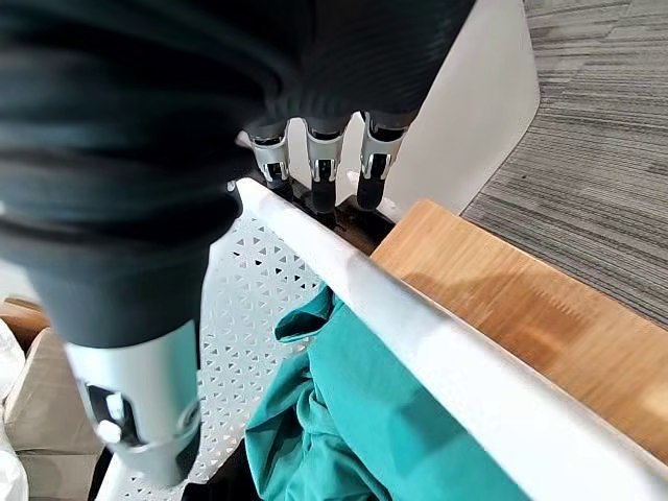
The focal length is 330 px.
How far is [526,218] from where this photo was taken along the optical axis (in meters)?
0.697

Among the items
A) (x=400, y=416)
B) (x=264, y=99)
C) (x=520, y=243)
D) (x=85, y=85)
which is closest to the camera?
(x=85, y=85)

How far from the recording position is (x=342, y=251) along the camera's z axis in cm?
12.3

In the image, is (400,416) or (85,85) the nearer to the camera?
(85,85)

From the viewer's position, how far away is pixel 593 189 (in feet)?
2.076

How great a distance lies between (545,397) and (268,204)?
139 millimetres

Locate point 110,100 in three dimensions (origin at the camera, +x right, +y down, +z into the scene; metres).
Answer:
(-0.029, -0.023, 0.046)

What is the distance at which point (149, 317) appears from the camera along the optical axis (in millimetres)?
63

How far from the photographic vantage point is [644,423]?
14.9 centimetres

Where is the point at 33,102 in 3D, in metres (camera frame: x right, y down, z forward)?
(-0.038, -0.022, 0.044)

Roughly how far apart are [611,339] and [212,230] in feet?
0.671

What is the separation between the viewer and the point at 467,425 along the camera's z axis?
70mm

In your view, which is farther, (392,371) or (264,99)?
(392,371)

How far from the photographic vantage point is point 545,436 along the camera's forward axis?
66 mm

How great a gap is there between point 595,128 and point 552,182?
134 mm

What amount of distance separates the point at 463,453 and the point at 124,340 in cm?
13.8

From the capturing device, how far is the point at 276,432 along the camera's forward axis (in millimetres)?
254

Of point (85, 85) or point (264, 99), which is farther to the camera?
point (264, 99)

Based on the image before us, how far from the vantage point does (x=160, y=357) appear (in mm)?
68

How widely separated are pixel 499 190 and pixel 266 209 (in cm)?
75.3

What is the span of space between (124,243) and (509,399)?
0.079m

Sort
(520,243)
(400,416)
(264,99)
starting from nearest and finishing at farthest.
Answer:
1. (264,99)
2. (400,416)
3. (520,243)

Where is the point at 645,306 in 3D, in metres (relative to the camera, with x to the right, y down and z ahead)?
(0.513, 0.062, 0.512)
